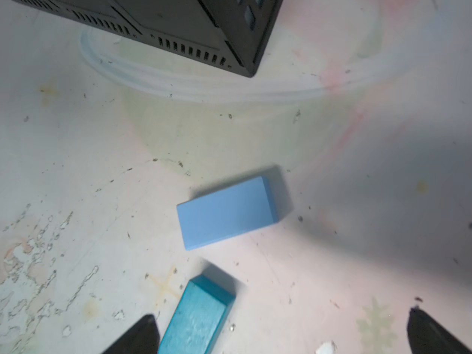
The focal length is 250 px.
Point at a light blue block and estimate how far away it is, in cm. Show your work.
Pixel: (236, 209)
Edges: (180, 227), (272, 197)
Size in the image = √((272 − 180)² + (227 − 197)²) = 97 px
Physical size ≈ 6.2 cm
Depth = focal length × physical size / size in the image = 250 × 6.2 / 97 = 16.0 cm
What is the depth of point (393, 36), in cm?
16.0
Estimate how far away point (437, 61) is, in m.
0.15
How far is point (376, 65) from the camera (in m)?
0.16
